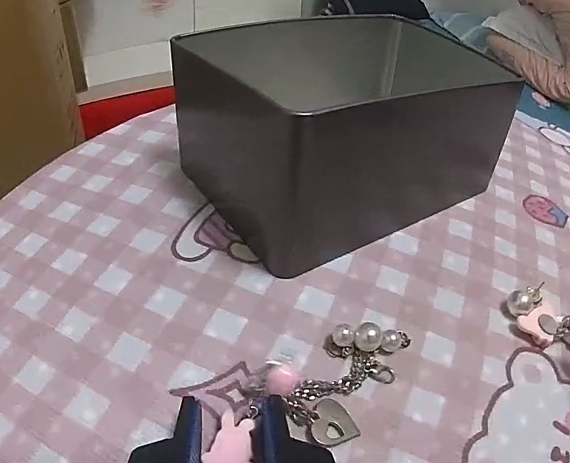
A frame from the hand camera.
### Which is at a greater distance from the camera, the point at (x=281, y=404) or the point at (x=63, y=217)?
The point at (x=63, y=217)

### What depth does the camera see the point at (x=70, y=292) at? I need it in m.
0.154 meters

### How far is the point at (x=281, y=404) to the point at (x=70, y=292)? I need it in m.
0.095 meters

### Quick one: the point at (x=335, y=9) nearer the lens than the point at (x=79, y=442)?
No

### At what distance from the camera does the point at (x=227, y=168) appear? I need it in m.
0.171 meters

